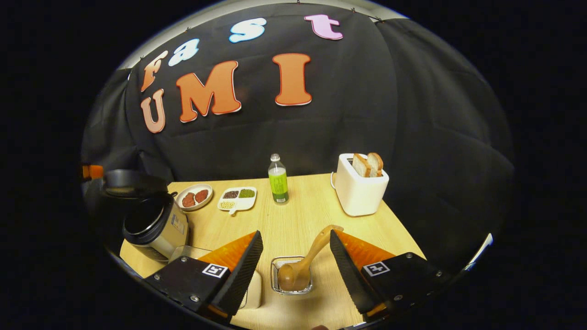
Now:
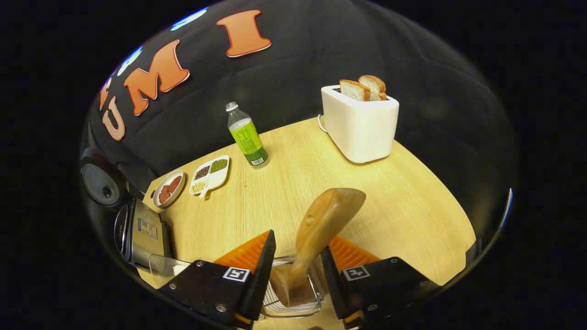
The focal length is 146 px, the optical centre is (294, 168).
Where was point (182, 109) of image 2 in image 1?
[226, 137]
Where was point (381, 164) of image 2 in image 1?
[367, 218]
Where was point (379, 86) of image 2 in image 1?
[378, 165]
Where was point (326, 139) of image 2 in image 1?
[333, 194]
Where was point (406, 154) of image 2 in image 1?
[387, 212]
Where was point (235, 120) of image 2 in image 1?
[274, 167]
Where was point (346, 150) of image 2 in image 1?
[345, 205]
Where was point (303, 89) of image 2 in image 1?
[327, 147]
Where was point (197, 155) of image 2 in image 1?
[226, 177]
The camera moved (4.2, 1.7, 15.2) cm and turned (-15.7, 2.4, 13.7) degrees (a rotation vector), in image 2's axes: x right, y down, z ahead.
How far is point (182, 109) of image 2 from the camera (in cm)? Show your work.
Match in image 1: (226, 137)
Lens distortion: too large to triangulate
Estimated depth ≈ 40.8 cm
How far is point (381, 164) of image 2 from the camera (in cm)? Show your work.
Match in image 1: (367, 218)
Lens distortion: too large to triangulate
Estimated depth ≈ 30.5 cm
